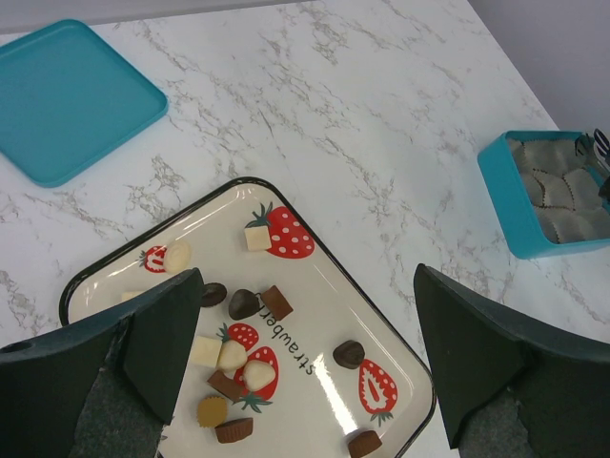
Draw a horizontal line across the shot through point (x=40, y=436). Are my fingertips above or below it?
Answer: above
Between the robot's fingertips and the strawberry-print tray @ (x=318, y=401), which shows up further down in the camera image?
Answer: the strawberry-print tray @ (x=318, y=401)
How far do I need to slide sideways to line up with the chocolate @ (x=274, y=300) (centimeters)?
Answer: 3.8 to the left
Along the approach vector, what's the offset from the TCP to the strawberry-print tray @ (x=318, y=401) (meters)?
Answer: 0.032
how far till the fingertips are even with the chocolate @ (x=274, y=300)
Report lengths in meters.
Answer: 0.122
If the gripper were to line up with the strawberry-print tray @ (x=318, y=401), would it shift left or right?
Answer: right
